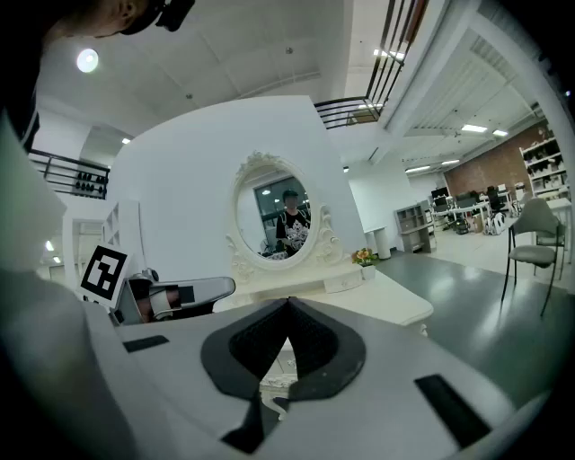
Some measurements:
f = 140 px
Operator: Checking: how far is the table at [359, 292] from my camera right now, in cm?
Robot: 48.7 cm
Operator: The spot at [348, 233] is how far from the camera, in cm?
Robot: 69.1 cm
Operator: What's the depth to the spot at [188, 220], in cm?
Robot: 78.6 cm
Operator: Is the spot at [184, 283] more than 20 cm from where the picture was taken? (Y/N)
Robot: N
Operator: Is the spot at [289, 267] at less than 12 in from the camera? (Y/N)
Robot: N
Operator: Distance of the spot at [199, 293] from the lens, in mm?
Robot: 127 mm
